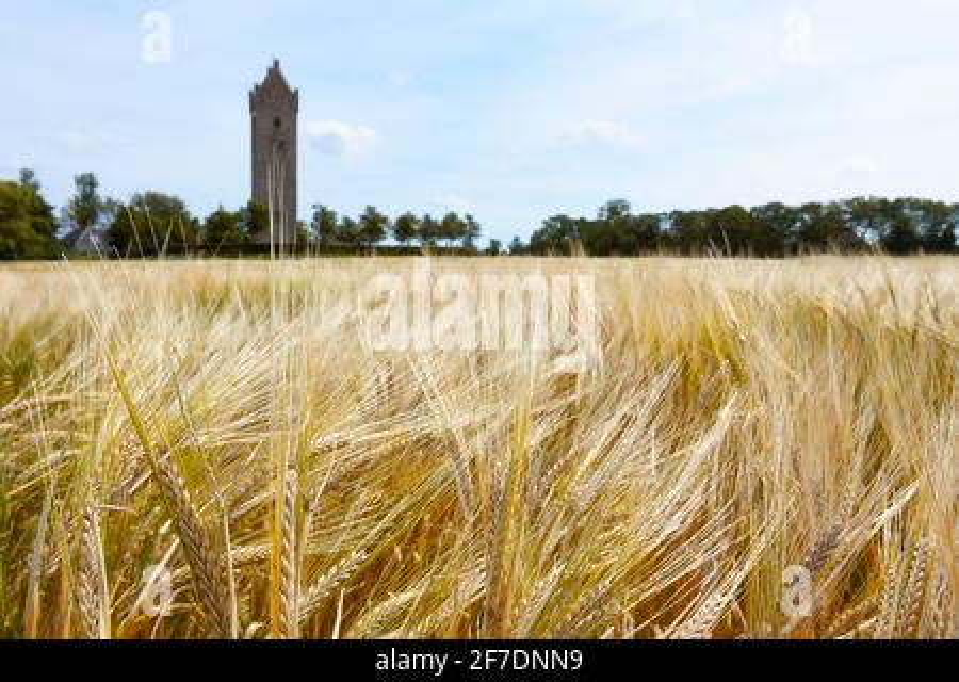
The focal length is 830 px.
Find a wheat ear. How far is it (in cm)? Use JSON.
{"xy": [288, 559], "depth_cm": 43.2}
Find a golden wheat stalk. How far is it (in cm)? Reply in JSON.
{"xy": [92, 580], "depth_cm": 43.6}
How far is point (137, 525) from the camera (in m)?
0.517
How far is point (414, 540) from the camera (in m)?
0.579
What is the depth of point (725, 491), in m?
0.597
